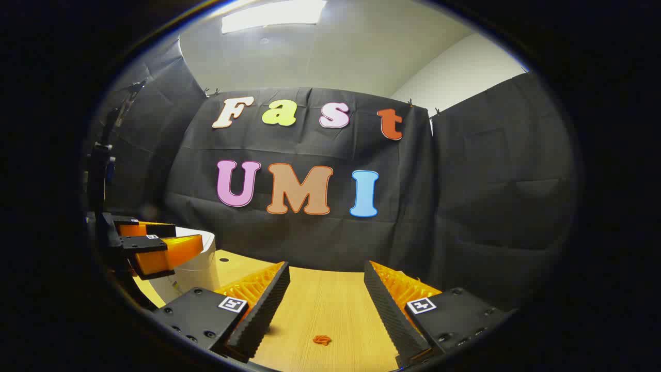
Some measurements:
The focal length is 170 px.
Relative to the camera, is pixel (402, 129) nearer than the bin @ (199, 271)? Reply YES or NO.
NO
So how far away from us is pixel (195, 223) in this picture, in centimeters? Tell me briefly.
Pixel (195, 223) has a depth from the camera of 88 cm.
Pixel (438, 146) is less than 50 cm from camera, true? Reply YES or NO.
NO
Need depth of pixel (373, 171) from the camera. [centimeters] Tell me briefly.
In camera coordinates, pixel (373, 171) has a depth of 100 cm.
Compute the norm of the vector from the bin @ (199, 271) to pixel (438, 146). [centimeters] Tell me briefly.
The bin @ (199, 271) and pixel (438, 146) are 149 cm apart.
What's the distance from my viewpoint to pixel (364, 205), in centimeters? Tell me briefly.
Along the camera's viewing axis, pixel (364, 205) is 98 cm out.
